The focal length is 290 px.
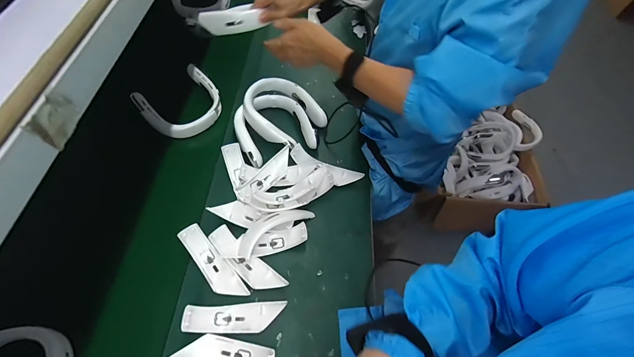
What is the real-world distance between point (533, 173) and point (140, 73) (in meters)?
1.796

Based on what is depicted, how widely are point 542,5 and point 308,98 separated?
1.795 feet

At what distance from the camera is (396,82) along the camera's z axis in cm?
46.4

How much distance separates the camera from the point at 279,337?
553 millimetres

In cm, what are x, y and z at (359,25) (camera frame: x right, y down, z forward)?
(15.8, -56.3, 108.5)

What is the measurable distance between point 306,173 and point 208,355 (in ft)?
1.388

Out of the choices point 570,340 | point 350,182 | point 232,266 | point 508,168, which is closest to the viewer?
point 570,340

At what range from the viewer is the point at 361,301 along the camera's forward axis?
0.601m

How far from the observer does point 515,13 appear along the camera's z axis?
13.34 inches

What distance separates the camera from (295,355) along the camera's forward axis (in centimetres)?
54.1

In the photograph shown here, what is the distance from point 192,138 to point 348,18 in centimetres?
72.2

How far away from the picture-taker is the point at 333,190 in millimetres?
720

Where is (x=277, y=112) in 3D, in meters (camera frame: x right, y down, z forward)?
(-0.115, -0.191, 0.859)

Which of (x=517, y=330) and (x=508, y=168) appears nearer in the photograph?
(x=517, y=330)

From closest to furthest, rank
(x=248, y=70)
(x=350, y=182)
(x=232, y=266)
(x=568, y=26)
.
(x=568, y=26) < (x=232, y=266) < (x=350, y=182) < (x=248, y=70)

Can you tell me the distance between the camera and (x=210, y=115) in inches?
31.34

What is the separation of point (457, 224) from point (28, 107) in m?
1.442

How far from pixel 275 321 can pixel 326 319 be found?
0.324 feet

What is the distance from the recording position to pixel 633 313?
16.4 centimetres

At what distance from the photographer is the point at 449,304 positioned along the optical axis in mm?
317

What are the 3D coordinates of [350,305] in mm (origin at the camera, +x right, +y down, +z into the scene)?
(67, 256, 595)

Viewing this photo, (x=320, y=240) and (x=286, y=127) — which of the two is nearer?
(x=320, y=240)
